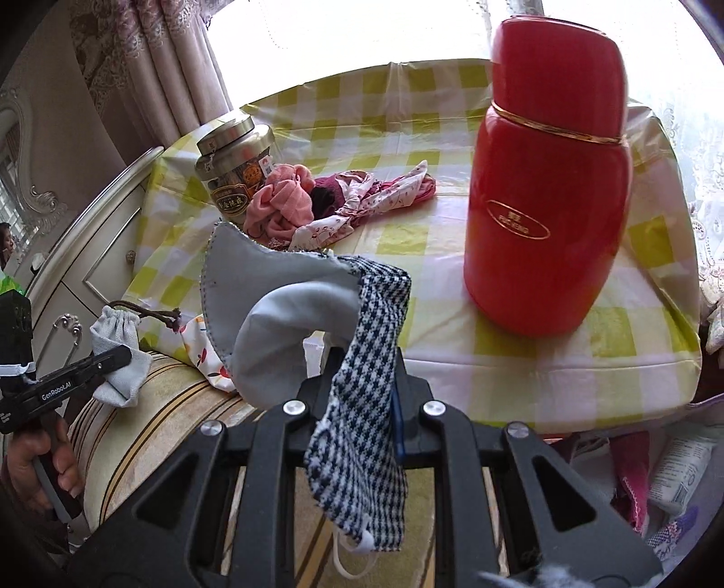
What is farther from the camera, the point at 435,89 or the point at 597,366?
the point at 435,89

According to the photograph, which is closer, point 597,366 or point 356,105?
point 597,366

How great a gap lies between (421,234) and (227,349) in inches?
10.01

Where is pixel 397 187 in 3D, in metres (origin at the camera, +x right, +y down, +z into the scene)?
(0.041, -0.123, 0.350)

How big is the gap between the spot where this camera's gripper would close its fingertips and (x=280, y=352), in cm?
4.2

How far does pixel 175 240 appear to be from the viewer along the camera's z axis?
43.8 cm

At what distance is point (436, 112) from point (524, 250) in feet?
1.543

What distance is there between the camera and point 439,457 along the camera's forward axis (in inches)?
2.54

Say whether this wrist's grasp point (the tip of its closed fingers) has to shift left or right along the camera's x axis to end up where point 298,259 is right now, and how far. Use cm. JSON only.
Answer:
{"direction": "left", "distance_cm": 2.9}

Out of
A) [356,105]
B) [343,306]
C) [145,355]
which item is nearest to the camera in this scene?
[343,306]

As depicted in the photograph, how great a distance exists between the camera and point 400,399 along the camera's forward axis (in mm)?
84

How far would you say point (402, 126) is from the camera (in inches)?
20.15

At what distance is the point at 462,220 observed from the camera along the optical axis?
0.322 metres

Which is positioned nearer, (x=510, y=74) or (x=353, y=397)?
(x=353, y=397)

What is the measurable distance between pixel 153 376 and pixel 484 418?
1.055 feet

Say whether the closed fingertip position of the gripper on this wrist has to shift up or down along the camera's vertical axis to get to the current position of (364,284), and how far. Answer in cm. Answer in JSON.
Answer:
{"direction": "up", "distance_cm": 3.5}

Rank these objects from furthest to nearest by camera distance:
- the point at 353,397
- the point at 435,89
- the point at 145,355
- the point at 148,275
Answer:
the point at 435,89, the point at 148,275, the point at 145,355, the point at 353,397

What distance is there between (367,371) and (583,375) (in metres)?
0.203

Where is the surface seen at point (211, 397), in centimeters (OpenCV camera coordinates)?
(-14.6, 11.0, 21.7)

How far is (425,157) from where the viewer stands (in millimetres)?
455

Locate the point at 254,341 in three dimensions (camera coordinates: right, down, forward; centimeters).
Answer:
(-4.6, 2.5, 10.6)

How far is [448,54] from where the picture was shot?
1.442 ft

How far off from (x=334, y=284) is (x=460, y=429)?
7.0cm

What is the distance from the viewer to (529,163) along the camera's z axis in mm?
123

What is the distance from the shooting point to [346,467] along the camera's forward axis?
2.57 inches

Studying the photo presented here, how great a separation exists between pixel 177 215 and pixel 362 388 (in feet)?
1.865

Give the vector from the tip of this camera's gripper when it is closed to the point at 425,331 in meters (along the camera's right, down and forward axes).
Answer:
(0.051, 0.008, 0.110)
